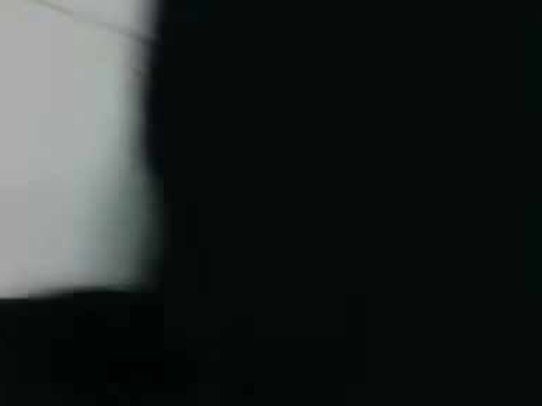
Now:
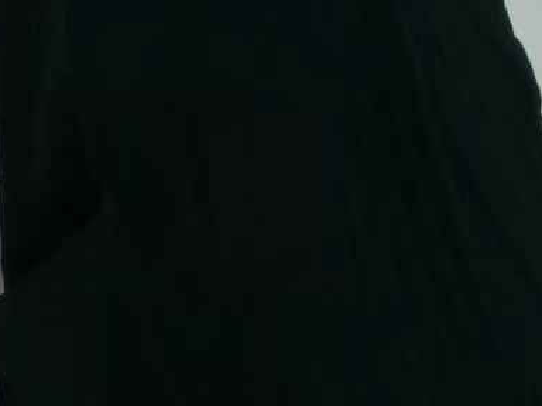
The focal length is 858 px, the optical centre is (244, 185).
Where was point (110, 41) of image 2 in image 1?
[327, 173]
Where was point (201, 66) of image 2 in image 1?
[410, 185]
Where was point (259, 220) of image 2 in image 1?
[474, 336]
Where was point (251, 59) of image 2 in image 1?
[458, 171]
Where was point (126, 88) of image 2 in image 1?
[343, 216]
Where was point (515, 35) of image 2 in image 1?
out of view
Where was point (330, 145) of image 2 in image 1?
out of view
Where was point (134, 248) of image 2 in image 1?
[360, 375]
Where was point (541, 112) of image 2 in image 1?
out of view
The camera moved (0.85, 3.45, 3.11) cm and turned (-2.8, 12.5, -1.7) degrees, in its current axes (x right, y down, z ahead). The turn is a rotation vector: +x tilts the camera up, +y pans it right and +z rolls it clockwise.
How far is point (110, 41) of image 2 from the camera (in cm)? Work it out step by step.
Match in image 1: (327, 173)
Lens distortion: small
With the camera's turn undone = (327, 173) rotated by (2.8, -12.5, 1.7) degrees = (140, 130)
Shift in y = 130 - 41 = 89 px
Pixels from centre = 130 - 185 = -55 px
Depth = (focal length · move down - pixels from centre · move ahead) / shift = (858 · 3.45 - (-55) · 3.11) / 89 = (2960.1 - (-171.05)) / 89 = 3131.15 / 89 = 35.2 cm
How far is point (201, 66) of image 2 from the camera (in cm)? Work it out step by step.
Match in image 1: (410, 185)
Lens distortion: small
With the camera's turn undone = (410, 185) rotated by (2.8, -12.5, 1.7) degrees = (221, 145)
Shift in y = 145 - 66 = 79 px
Pixels from centre = 145 - 185 = -40 px
Depth = (focal length · move down - pixels from centre · move ahead) / shift = (858 · 3.45 - (-40) · 3.11) / 79 = (2960.1 - (-124.4)) / 79 = 3084.5 / 79 = 39.0 cm
